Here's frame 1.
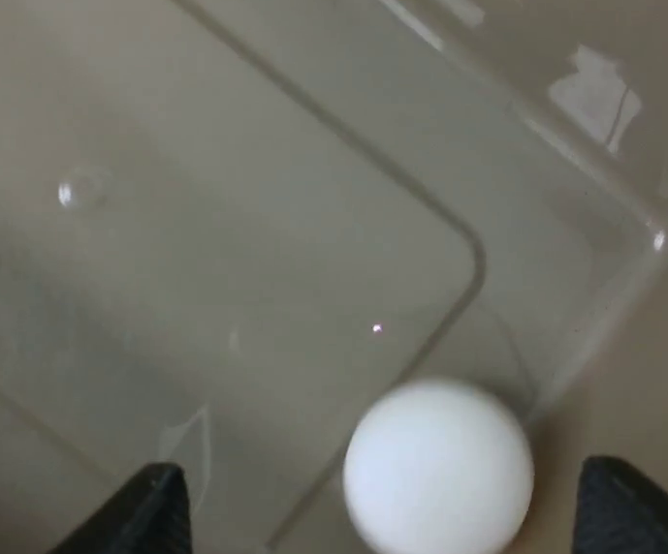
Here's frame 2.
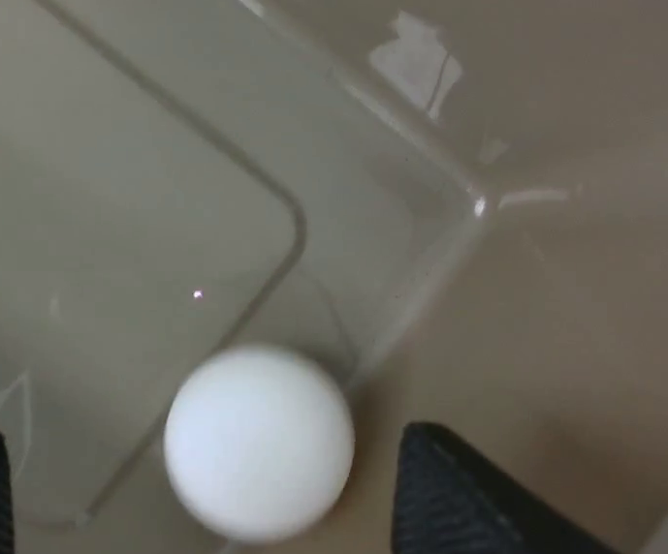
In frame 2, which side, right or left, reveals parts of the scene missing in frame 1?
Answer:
Right
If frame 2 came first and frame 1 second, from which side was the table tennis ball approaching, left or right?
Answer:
Left
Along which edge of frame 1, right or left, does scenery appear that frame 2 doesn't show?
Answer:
Left
